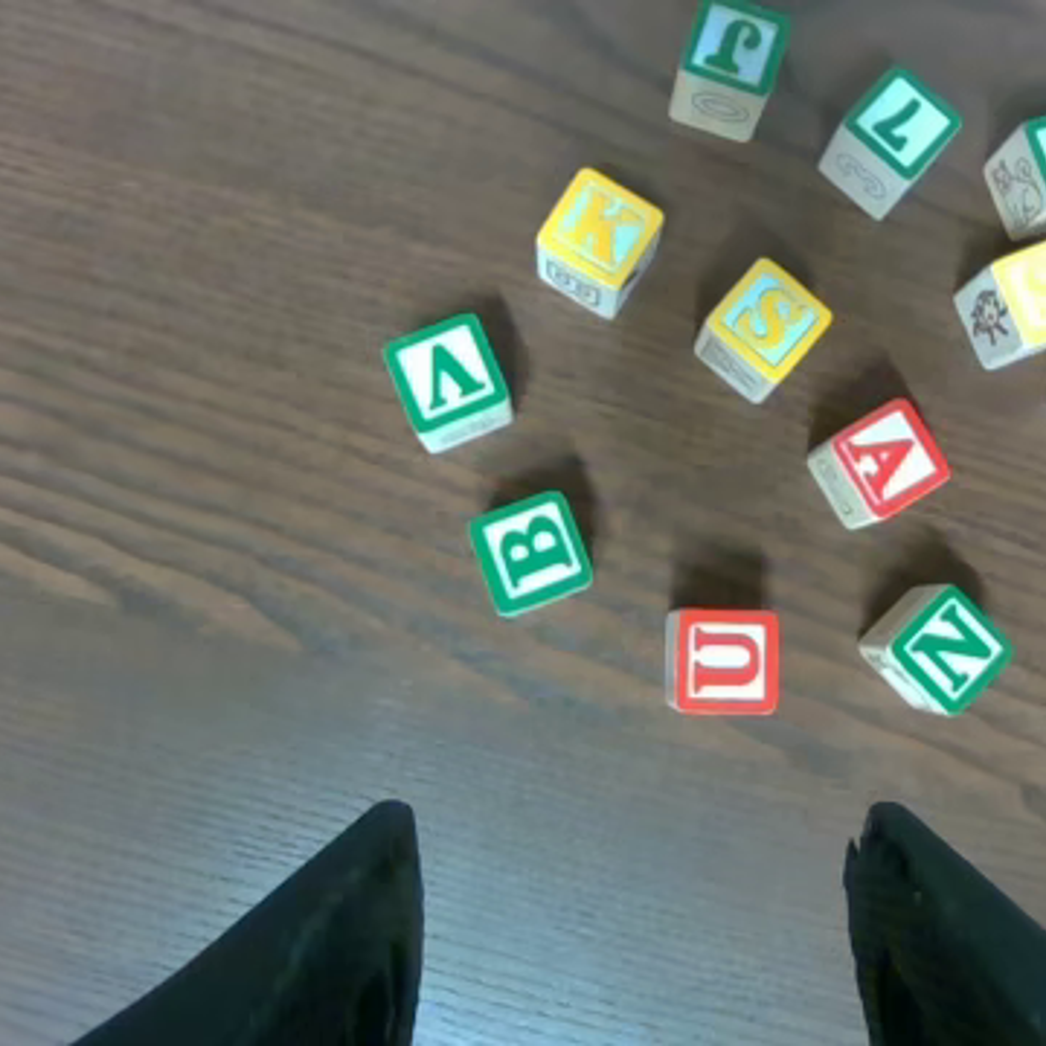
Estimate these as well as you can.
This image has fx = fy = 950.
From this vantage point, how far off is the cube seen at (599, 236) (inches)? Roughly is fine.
about 11 in

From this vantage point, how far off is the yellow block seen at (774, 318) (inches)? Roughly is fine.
about 12 in

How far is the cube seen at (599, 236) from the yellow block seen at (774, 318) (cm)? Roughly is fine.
about 6 cm

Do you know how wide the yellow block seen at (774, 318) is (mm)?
about 30 mm

